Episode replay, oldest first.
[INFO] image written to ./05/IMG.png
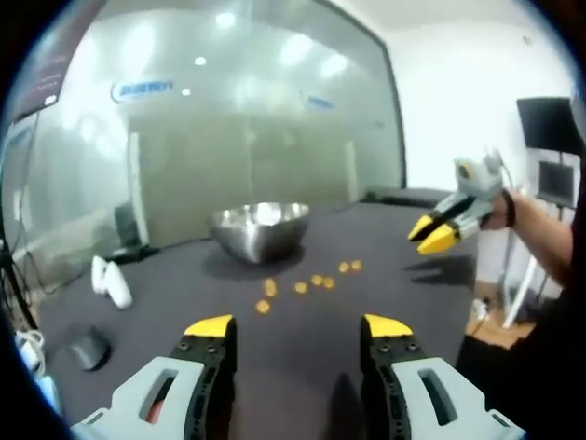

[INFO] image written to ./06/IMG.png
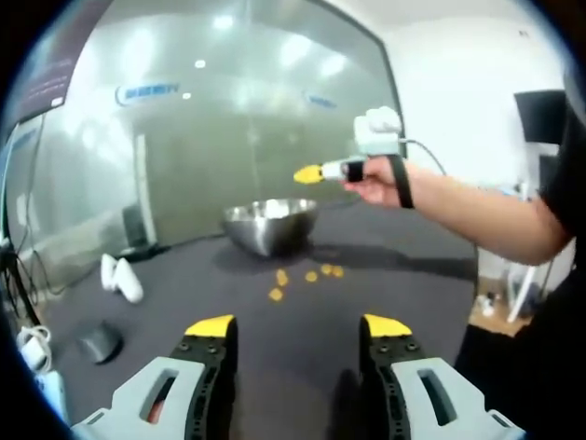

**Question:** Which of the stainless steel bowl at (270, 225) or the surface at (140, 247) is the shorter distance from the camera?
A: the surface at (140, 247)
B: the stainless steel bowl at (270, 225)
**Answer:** B

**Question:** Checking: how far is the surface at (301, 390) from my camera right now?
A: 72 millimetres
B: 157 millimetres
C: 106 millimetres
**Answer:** C

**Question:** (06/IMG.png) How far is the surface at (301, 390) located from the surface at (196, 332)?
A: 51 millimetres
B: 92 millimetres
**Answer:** B

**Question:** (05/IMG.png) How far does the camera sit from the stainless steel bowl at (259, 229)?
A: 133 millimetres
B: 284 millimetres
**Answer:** B

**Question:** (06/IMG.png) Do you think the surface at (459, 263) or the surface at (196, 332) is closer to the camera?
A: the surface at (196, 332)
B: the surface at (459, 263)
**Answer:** A

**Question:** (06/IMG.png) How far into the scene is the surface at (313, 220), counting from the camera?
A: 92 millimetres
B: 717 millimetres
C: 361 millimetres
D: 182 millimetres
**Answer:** C

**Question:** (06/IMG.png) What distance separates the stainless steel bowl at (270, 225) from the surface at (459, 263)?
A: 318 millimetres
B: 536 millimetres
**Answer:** A

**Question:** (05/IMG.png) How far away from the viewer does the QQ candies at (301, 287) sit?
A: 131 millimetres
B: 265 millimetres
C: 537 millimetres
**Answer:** B

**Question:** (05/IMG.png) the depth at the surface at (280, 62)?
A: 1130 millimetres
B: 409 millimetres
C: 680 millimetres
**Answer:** C

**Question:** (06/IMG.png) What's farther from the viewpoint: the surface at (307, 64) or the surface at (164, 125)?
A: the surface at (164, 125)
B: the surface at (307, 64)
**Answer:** B

